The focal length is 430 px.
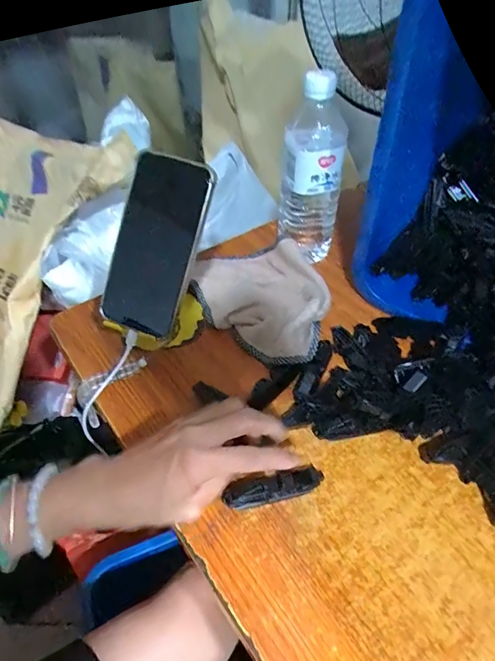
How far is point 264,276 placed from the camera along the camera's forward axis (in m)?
0.514

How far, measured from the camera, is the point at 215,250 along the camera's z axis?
57.9 cm

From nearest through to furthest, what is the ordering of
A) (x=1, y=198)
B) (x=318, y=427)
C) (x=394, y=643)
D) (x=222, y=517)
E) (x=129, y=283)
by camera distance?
(x=394, y=643)
(x=222, y=517)
(x=318, y=427)
(x=129, y=283)
(x=1, y=198)

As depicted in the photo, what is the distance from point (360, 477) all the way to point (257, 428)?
112mm

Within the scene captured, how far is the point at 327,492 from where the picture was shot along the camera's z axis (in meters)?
0.348

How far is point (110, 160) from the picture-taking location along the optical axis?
0.680 meters

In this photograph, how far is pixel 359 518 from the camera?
33.5 centimetres

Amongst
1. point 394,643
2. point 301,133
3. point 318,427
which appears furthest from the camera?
point 301,133

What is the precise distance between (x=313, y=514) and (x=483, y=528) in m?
0.129

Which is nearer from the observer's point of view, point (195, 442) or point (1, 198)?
point (195, 442)

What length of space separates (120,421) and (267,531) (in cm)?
17.5

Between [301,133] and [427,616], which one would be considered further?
[301,133]

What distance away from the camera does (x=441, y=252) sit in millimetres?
502

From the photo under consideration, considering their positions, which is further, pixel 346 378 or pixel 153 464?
pixel 346 378

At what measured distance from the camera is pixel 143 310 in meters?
0.445

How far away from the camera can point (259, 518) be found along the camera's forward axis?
1.100 ft

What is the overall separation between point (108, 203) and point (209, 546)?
0.677m

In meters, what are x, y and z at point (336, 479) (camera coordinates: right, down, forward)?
(0.074, 0.124, 0.357)

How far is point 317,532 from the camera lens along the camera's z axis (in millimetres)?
327

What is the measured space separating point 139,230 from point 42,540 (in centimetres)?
26.0

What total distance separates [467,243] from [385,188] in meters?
0.133

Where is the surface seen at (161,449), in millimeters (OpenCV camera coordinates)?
(-58, 80, 292)

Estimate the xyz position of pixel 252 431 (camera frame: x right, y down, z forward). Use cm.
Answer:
(0.4, 7.2, 30.9)
